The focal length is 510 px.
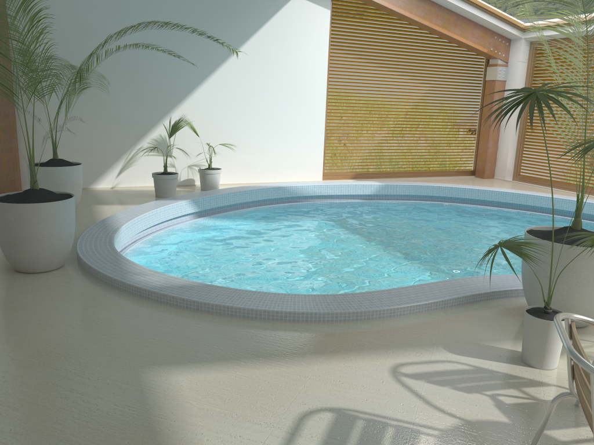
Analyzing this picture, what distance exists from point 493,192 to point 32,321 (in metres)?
8.33

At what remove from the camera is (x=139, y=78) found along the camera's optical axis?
859 centimetres

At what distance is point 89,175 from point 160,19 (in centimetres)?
285

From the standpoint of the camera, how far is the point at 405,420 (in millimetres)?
2571

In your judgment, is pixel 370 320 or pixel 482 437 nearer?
pixel 482 437

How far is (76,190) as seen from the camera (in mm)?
6709

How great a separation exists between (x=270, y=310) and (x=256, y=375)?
0.78 meters

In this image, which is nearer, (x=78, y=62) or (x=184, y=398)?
(x=184, y=398)

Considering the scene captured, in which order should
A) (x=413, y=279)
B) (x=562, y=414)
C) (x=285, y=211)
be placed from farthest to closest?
(x=285, y=211) > (x=413, y=279) > (x=562, y=414)

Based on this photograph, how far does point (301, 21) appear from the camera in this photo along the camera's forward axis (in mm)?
9522

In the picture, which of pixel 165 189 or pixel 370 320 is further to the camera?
pixel 165 189

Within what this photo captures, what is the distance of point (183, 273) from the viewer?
17.7 feet

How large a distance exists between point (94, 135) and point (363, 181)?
529cm

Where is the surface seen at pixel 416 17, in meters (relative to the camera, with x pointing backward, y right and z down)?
(-10.14, 2.36, -4.04)

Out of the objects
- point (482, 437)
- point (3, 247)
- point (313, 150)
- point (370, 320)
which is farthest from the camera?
point (313, 150)

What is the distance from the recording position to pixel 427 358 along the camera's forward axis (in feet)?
10.5

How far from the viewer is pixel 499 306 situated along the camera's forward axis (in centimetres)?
413

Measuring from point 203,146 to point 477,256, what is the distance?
5.20 m

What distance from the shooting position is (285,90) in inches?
382

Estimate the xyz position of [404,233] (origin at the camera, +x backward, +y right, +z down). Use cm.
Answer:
(-750, 157, 16)

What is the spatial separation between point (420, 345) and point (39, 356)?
2.37 m

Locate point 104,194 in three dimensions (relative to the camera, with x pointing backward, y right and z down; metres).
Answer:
(-8.19, -3.07, -0.44)

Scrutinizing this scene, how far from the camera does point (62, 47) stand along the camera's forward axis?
8.04 m
